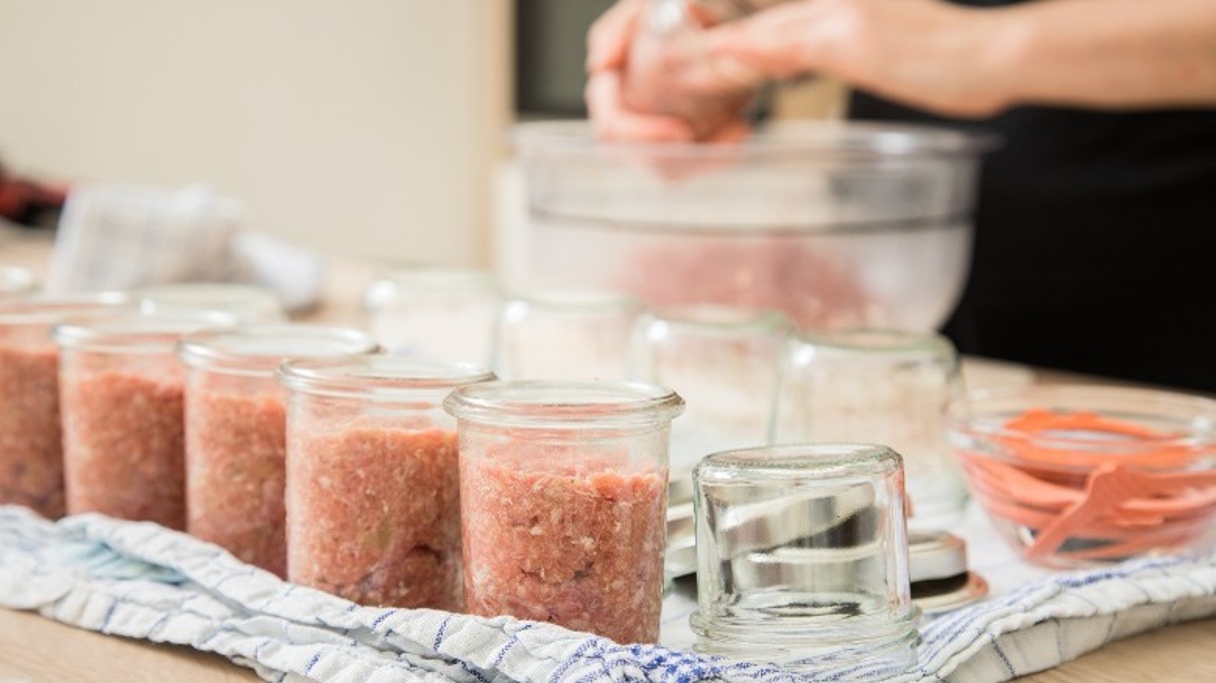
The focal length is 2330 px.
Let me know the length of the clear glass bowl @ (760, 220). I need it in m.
~0.29 metres
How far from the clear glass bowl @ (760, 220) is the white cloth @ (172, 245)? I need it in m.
~0.46 metres
